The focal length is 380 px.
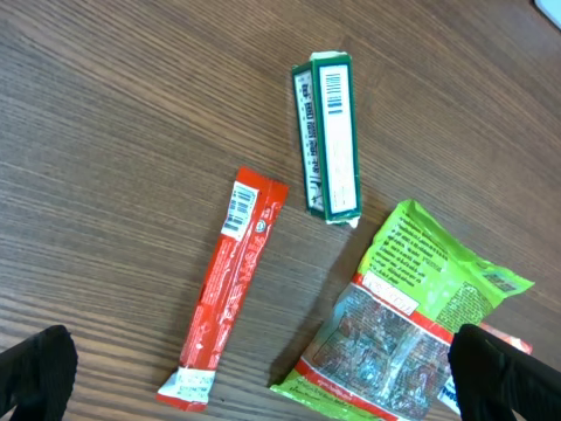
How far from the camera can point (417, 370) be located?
0.288 m

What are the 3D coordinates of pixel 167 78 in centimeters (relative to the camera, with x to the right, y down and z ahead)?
(-6.3, -7.3, 20.8)

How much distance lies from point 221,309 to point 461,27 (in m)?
0.265

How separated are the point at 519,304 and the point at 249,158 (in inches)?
11.97

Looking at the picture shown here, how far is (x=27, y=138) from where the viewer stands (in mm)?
186

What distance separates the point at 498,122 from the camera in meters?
0.316

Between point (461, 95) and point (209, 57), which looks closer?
point (209, 57)

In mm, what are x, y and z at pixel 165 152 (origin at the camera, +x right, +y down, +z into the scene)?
(-66, -33, 214)

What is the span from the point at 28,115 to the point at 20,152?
19 mm

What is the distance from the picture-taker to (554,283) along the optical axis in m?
0.382

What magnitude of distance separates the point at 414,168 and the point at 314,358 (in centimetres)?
15.6

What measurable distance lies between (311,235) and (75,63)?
0.172 meters

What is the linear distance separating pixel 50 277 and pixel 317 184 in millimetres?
162

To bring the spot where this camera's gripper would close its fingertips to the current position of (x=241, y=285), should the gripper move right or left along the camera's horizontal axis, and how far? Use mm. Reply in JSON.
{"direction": "left", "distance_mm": 20}

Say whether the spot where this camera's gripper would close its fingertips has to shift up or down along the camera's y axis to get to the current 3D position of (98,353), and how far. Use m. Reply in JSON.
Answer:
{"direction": "down", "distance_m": 0.050}

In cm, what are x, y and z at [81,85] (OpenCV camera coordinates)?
(-10.4, -6.5, 19.2)

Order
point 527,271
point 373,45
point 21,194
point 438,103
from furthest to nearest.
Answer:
point 527,271 > point 438,103 > point 373,45 > point 21,194

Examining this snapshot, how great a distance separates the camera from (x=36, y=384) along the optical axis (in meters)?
0.078

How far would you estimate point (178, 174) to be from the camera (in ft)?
0.718

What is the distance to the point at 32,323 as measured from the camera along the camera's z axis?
20.0 cm

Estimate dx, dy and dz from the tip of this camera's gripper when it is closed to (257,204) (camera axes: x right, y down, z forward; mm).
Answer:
(-10, -38, 140)

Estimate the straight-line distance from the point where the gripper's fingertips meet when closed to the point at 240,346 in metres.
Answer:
0.170

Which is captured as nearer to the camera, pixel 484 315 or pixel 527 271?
pixel 484 315

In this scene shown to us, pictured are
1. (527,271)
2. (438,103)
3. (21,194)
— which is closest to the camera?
(21,194)

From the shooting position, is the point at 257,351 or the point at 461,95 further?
the point at 461,95

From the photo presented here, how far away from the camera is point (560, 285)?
387mm

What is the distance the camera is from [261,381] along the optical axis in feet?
0.868
